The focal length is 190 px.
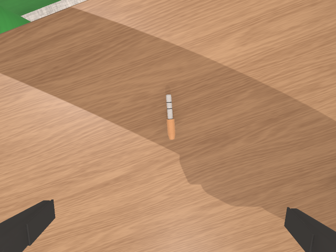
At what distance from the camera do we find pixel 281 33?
0.23m

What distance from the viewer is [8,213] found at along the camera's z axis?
261 mm

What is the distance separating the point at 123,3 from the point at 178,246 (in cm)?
32.4

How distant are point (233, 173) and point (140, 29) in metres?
0.22

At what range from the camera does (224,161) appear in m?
0.25

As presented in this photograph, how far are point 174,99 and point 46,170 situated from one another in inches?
7.55

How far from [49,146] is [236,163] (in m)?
0.24

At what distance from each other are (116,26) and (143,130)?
126 millimetres

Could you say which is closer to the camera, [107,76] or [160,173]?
[107,76]

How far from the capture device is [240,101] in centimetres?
24.0

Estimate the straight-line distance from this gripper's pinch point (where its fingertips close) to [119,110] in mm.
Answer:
173

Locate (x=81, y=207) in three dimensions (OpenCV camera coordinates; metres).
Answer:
(-0.117, 0.112, 0.262)

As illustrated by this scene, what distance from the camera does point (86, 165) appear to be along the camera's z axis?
9.90 inches

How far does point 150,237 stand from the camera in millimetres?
271

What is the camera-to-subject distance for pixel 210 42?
228mm

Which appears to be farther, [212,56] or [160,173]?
[160,173]

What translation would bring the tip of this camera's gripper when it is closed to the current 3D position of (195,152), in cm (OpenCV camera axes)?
(3.6, -0.6, 16.1)

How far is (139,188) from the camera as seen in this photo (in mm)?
258

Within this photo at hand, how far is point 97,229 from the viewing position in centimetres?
26.7

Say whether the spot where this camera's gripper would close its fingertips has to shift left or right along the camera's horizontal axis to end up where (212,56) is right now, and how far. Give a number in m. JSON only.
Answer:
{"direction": "right", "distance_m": 0.054}

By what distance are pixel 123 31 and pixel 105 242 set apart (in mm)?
282

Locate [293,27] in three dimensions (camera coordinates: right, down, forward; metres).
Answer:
(0.148, -0.116, 0.226)

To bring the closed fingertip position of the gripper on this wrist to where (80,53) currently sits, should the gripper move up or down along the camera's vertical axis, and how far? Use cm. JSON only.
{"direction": "up", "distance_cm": 12.7}

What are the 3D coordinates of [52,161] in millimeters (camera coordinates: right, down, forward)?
(-151, 46, 250)
